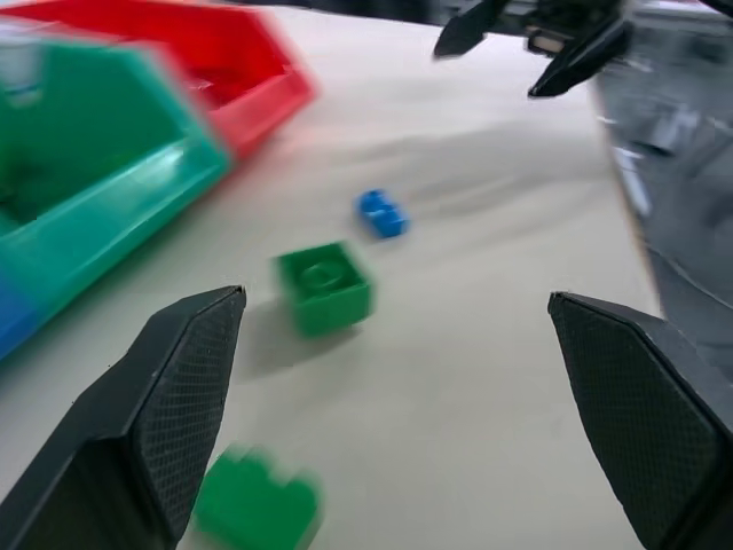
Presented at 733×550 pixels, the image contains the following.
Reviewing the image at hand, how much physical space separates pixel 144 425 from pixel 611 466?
0.074 meters

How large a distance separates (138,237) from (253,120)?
0.114 m

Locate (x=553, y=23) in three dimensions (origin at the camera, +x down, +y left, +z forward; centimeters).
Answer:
(-16.3, -12.0, 28.6)

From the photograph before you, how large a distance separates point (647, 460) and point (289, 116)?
0.936 feet

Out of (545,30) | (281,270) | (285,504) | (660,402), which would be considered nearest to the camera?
(660,402)

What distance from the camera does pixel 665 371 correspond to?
0.066m

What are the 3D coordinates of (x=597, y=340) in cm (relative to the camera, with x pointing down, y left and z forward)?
(1.2, -4.3, 8.3)

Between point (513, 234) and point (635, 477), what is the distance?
18.2 centimetres

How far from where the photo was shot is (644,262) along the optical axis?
23.1cm

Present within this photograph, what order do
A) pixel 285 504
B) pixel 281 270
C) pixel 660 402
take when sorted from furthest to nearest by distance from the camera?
pixel 281 270, pixel 285 504, pixel 660 402

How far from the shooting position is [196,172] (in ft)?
0.722

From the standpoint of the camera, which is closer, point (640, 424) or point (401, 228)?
point (640, 424)

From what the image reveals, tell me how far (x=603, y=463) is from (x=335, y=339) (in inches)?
4.60

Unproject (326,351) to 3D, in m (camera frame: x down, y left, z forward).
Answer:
(0.029, 0.015, 0.177)

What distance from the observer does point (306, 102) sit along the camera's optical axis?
0.320m

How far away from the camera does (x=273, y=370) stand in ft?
0.552

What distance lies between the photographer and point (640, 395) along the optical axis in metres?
0.070

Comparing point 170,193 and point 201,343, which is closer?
point 201,343

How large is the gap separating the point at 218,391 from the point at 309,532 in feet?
0.188

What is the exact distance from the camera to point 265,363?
0.559 feet

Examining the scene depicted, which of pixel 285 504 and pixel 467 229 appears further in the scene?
pixel 467 229

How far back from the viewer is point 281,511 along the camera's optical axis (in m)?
0.118

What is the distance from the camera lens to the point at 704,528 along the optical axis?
5.9 centimetres
